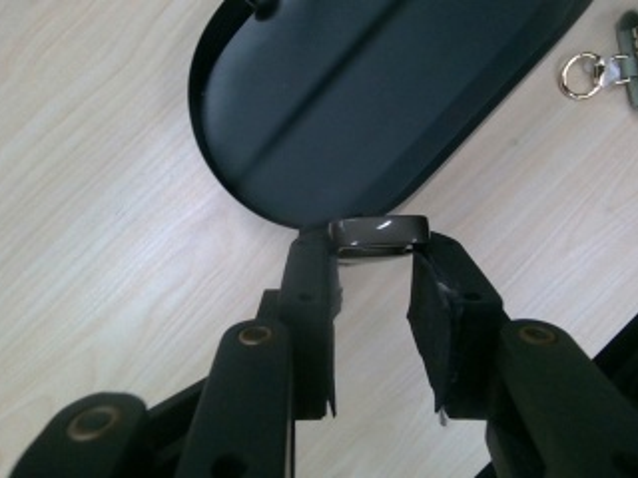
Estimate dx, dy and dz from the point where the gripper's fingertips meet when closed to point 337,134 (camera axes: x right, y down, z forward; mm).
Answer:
(0, -75, 165)

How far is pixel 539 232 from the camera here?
28.9 cm

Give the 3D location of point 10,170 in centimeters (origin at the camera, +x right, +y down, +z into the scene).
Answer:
(-19.0, -4.2, 27.1)

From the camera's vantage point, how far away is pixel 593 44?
281 mm

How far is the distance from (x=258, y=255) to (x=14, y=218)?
152mm

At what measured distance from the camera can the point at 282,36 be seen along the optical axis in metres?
0.271

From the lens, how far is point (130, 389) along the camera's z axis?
0.287 metres

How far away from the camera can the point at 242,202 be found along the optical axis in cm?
27.1

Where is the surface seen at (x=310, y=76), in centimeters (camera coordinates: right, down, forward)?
(-0.5, -10.3, 27.4)

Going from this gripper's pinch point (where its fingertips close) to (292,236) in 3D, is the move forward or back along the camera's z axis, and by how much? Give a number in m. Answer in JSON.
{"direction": "forward", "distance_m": 0.170}

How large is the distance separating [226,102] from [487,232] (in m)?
0.190

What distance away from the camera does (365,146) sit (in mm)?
280

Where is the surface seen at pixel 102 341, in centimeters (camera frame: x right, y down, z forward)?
(-14.0, 6.7, 28.3)

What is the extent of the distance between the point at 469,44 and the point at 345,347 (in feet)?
0.703

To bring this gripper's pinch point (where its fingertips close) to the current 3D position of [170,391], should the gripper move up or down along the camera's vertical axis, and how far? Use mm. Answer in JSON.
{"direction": "down", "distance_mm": 93}

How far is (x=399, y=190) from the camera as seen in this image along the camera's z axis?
283 millimetres

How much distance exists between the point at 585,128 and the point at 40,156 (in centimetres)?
35.2

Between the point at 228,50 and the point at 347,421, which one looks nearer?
the point at 228,50

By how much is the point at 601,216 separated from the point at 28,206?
375 millimetres

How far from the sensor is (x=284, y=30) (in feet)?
0.888

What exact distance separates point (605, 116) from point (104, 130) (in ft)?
1.072

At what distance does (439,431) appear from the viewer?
0.979 ft

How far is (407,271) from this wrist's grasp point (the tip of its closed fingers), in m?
0.181
